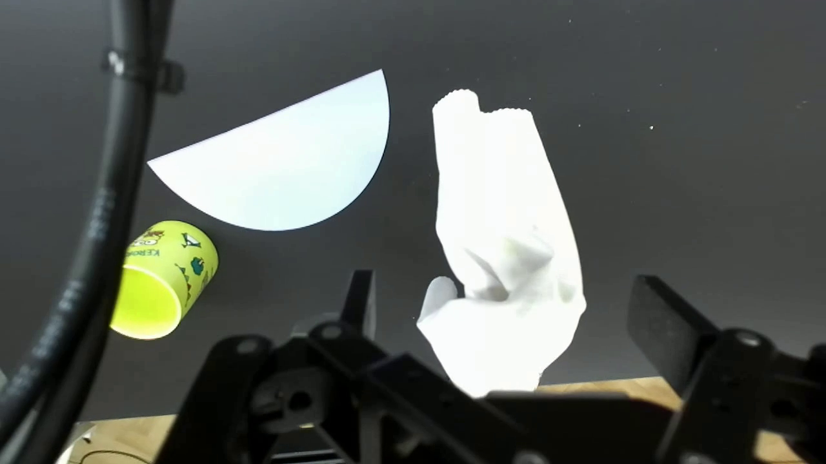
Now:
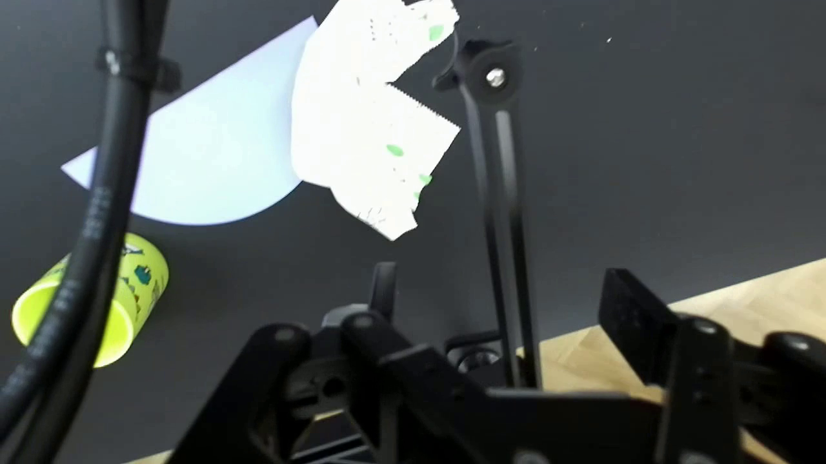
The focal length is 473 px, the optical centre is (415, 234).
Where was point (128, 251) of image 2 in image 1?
[188, 243]
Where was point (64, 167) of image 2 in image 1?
[150, 164]
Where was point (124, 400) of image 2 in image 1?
[163, 365]
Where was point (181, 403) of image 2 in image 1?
hidden
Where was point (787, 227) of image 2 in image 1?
[807, 327]
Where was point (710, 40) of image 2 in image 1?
[754, 143]
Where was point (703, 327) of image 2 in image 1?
on the gripper
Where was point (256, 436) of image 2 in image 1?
on the gripper
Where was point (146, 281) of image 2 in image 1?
[198, 272]
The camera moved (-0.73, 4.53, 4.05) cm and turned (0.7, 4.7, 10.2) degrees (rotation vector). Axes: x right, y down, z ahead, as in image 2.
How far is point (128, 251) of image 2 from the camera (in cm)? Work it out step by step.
Match in image 1: (188, 243)
Lens distortion: small
Without the rotation = (188, 243) rotated by (-0.7, -4.7, -10.2) degrees = (144, 295)
Parallax in y = 295 − 251 = 44 px
Pixels from centre = 295 − 234 = 61 px
Depth = (focal length × move down − pixels from centre × move ahead) / parallax = (473 × 4.53 − 61 × 4.05) / 44 = (2142.69 − 247.05) / 44 = 1895.64 / 44 = 43.1 cm
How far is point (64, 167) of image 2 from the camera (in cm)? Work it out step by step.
Match in image 1: (150, 164)
Lens distortion: small
Without the rotation = (150, 164) rotated by (-0.7, -4.7, -10.2) degrees = (89, 220)
Parallax in y = 220 − 167 = 53 px
Pixels from centre = 220 − 234 = -14 px
Depth = (focal length × move down − pixels from centre × move ahead) / parallax = (473 × 4.53 − (-14) × 4.05) / 53 = (2142.69 − (-56.7)) / 53 = 2199.39 / 53 = 41.5 cm
